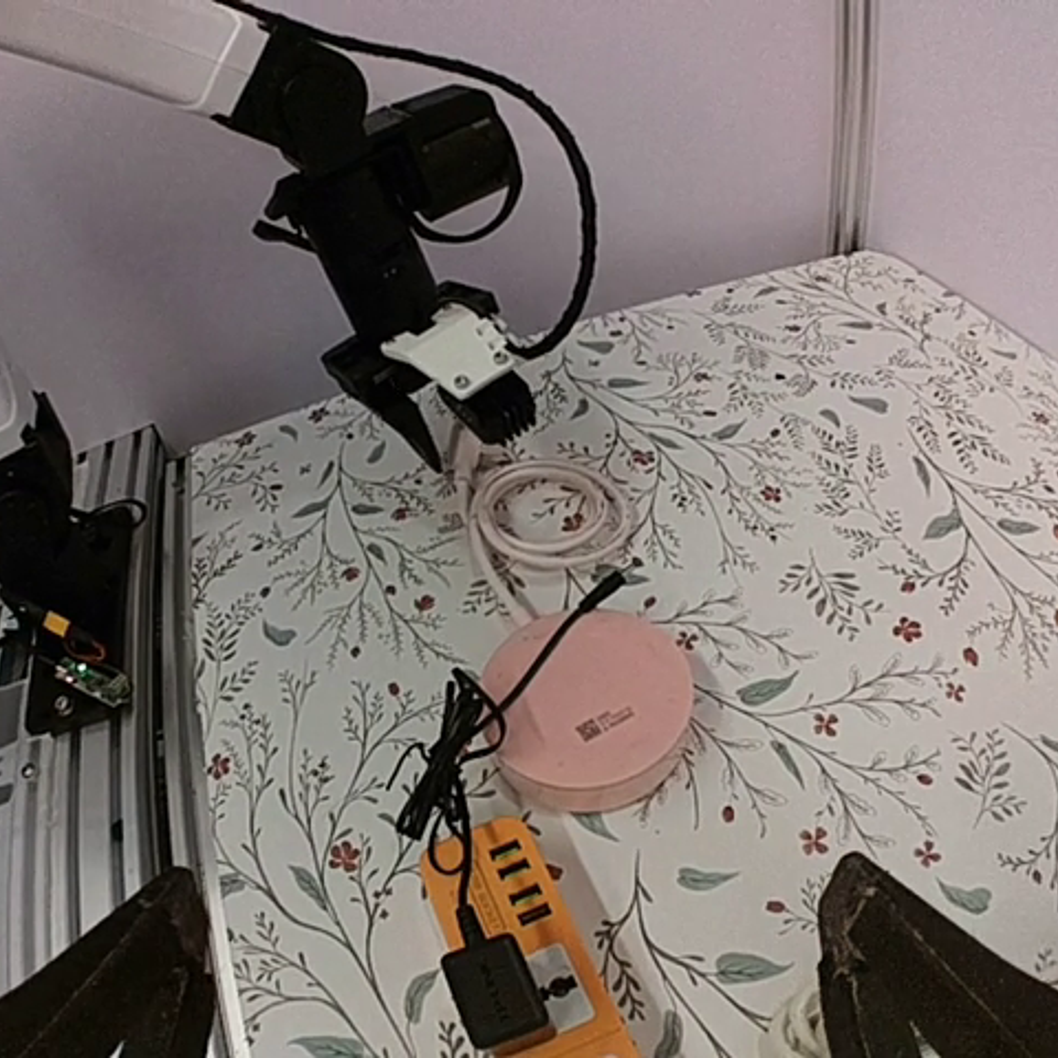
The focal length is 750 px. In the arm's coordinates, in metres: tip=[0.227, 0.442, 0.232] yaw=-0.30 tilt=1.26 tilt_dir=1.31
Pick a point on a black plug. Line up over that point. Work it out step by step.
Black plug: pixel (492, 986)
Going straight down, the gripper lands: below the image
Gap right in the image ≈ -0.026 m
Gap up in the image ≈ 0.021 m
Image right, in the arm's axes = (cos(yaw), sin(yaw)) = (cos(-0.30), sin(-0.30)) = (0.955, -0.296)
Image up, in the arm's axes = (-sin(yaw), cos(yaw)) = (0.296, 0.955)
Move = gap right × image right + gap up × image up = -0.026 × (0.955, -0.296) + 0.021 × (0.296, 0.955) = (-0.019, 0.028) m
Target = tip + move = (0.227, 0.442) + (-0.019, 0.028) = (0.208, 0.470) m
Length of the move = √((-0.019)² + 0.028²) = 0.034 m
Already lined up (within 0.02 m)? 0.034 ≥ 0.02, so no
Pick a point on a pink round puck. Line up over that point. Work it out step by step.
Pink round puck: pixel (596, 732)
Going straight down, the gripper lands: below the image
Gap right in the image ≈ 0.013 m
Gap up in the image ≈ 0.142 m
Image right, in the arm's axes = (cos(yaw), sin(yaw)) = (cos(-0.30), sin(-0.30)) = (0.955, -0.296)
Image up, in the arm's axes = (-sin(yaw), cos(yaw)) = (0.296, 0.955)
Move = gap right × image right + gap up × image up = 0.013 × (0.955, -0.296) + 0.142 × (0.296, 0.955) = (0.054, 0.132) m
Target = tip + move = (0.227, 0.442) + (0.054, 0.132) = (0.281, 0.574) m
Length of the move = √(0.054² + 0.132²) = 0.143 m
Already lined up (within 0.02 m)? 0.143 ≥ 0.02, so no
